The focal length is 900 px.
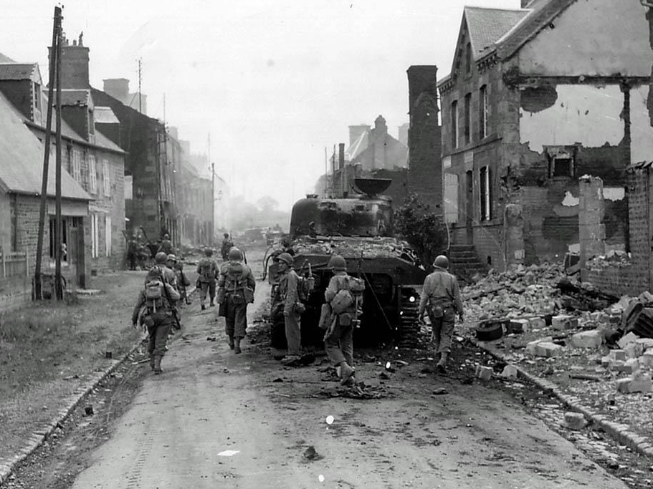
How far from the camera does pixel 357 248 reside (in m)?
15.0

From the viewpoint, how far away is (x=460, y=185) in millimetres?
32894

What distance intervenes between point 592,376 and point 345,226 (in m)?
6.73

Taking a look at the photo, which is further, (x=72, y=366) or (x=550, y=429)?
(x=72, y=366)

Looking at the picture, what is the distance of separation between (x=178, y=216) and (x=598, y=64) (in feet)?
120

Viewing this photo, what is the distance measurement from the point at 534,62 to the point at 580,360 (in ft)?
54.7

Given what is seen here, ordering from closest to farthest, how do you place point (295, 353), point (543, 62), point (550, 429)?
point (550, 429) → point (295, 353) → point (543, 62)

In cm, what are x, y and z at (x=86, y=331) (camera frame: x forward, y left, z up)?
(1847, 491, -179)

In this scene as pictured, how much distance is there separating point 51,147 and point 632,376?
26585 millimetres

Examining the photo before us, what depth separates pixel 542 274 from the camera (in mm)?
25137

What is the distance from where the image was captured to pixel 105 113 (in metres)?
46.2

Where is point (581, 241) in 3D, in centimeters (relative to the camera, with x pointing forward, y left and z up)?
(2095, -591, 7)

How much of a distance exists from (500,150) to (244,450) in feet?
72.1

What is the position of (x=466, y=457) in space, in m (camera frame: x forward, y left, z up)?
(7.77, -1.21, -1.83)

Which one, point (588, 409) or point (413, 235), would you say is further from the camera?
point (413, 235)

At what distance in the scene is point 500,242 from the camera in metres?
29.0

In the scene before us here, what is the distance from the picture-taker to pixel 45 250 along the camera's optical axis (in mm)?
26433

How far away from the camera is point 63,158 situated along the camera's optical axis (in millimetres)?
34733

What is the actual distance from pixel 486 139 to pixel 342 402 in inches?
808

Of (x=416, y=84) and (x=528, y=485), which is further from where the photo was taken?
(x=416, y=84)

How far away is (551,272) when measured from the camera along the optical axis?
82.4 feet

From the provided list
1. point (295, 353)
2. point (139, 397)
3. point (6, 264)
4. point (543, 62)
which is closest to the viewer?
point (139, 397)

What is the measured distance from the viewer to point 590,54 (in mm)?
28170
